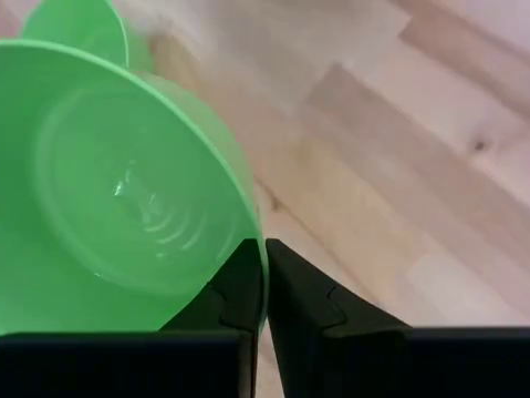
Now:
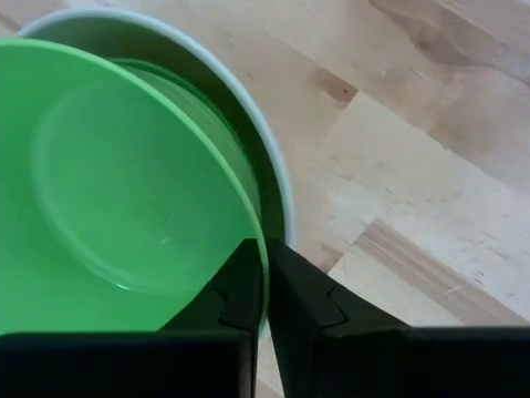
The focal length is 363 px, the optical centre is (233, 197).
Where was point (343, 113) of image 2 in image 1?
out of view
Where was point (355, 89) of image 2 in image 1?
out of view
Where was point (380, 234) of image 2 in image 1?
out of view
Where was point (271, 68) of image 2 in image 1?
out of view
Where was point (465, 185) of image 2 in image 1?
out of view
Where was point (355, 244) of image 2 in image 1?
out of view
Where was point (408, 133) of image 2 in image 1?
out of view
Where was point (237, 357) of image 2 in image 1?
on the gripper
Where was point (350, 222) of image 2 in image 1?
out of view
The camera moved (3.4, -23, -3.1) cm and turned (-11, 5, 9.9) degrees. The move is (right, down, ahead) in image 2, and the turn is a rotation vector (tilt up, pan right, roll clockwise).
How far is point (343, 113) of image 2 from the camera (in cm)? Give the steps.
Match in image 1: out of view, so can't triangulate
Depth by eye ≈ 16.9 cm
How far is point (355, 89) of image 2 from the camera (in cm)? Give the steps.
Match in image 1: out of view, so can't triangulate
Depth by eye ≈ 16.5 cm
